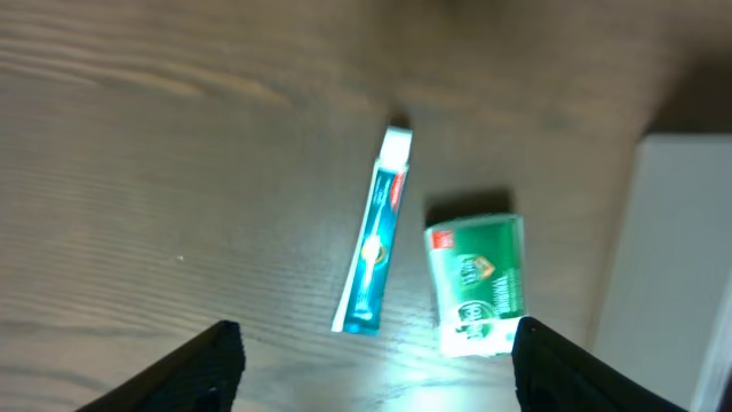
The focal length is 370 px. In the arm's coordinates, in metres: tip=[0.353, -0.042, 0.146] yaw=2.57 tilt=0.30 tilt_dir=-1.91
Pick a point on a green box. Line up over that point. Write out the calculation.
Green box: at (474, 244)
Where the gripper would land: (383, 225)
Error right in the image ≈ 0.054 m
Error up in the image ≈ -0.008 m
Image right, in the arm's axes = (cos(yaw), sin(yaw)) = (cos(2.57), sin(2.57)) = (-0.841, 0.541)
Image up, in the arm's axes = (-sin(yaw), cos(yaw)) = (-0.541, -0.841)
Move = error right × image right + error up × image up = 0.054 × (-0.841, 0.541) + (-0.008) × (-0.541, -0.841) = (-0.041, 0.036) m
Target = tip + move = (0.353, -0.042) + (-0.041, 0.036) = (0.312, -0.006) m
Distance to move = √((-0.041)² + 0.036²) = 0.055 m
Lined up already (within 0.02 m)? 0.055 ≥ 0.02, so no
